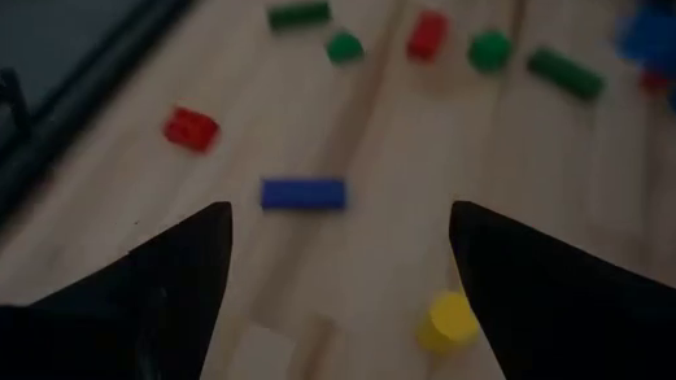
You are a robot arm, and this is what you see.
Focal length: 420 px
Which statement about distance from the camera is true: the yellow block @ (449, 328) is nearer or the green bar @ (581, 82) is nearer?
the yellow block is nearer
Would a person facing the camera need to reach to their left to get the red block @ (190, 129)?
no
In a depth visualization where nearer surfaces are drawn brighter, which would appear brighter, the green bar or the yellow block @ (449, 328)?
the yellow block
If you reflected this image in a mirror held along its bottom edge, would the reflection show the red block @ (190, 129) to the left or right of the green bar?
left
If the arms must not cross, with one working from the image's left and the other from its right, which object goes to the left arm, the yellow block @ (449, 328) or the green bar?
the yellow block
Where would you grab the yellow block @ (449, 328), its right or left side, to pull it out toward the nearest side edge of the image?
right
